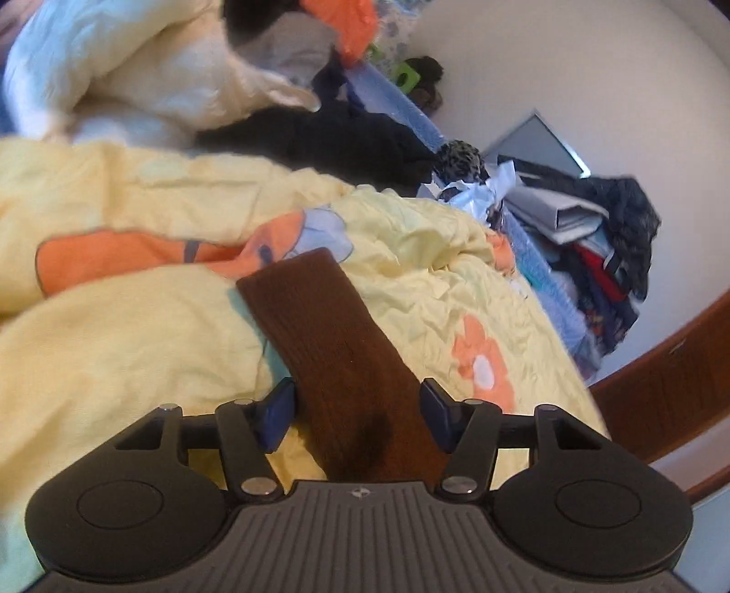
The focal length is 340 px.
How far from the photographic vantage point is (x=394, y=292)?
0.225 meters

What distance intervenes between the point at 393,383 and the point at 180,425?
11.4cm

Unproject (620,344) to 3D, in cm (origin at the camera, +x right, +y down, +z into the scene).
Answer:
(173.4, 26.9, 177.5)

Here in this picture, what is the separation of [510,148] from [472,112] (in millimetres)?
403

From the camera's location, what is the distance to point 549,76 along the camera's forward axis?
1.663 meters

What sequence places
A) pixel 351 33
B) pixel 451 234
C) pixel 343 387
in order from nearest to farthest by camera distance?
pixel 343 387, pixel 451 234, pixel 351 33

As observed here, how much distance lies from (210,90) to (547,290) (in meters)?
0.734

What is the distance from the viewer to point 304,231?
20.3 centimetres

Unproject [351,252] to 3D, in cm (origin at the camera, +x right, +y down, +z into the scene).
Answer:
(-0.5, -3.3, 21.8)

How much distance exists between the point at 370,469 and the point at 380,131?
1.208ft

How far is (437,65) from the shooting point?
6.670ft

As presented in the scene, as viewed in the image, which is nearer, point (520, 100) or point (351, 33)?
point (351, 33)

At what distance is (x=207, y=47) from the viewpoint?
179 millimetres

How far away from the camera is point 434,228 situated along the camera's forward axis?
289mm

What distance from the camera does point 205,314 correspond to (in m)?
0.134

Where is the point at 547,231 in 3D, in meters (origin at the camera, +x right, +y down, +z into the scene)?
(0.880, -0.344, 1.410)

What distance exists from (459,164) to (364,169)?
44.1 centimetres

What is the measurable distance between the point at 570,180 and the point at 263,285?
1.975 metres

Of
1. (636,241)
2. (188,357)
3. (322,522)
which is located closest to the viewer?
(322,522)

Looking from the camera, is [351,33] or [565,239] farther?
[565,239]

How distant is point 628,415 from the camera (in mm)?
1776

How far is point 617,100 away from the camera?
56.16 inches

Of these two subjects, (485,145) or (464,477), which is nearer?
(464,477)
